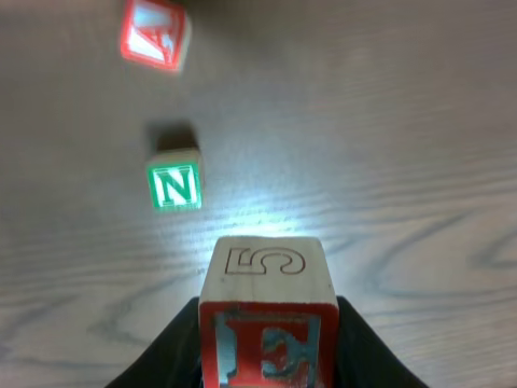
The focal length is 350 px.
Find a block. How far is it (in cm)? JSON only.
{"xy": [269, 312], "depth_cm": 7.1}
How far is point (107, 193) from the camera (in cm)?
23.5
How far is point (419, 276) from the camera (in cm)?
28.0
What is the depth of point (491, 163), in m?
0.25
